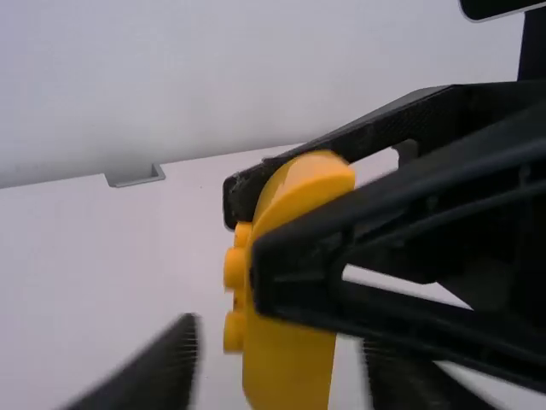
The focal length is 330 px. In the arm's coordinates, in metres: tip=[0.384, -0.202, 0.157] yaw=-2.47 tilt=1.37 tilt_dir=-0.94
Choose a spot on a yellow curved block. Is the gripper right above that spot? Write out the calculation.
Yellow curved block: at (287, 356)
Going straight down, the gripper lands at: (282, 329)
Gap right in the picture ≈ -0.003 m
Gap up in the picture ≈ -0.017 m
Picture right, in the arm's axes = (cos(yaw), sin(yaw)) = (cos(-2.47), sin(-2.47)) = (-0.783, -0.622)
Picture up, in the arm's axes = (-sin(yaw), cos(yaw)) = (0.622, -0.783)
Move = gap right * picture right + gap up * picture up = -0.003 * (-0.783, -0.622) + (-0.017) * (0.622, -0.783) = (-0.008, 0.015) m
Goal = tip + move = (0.384, -0.202) + (-0.008, 0.015) = (0.376, -0.187) m
Length of the move = sqrt((-0.008)^2 + 0.015^2) = 0.017 m
Lined up (within 0.02 m)? 0.017 < 0.02, so yes
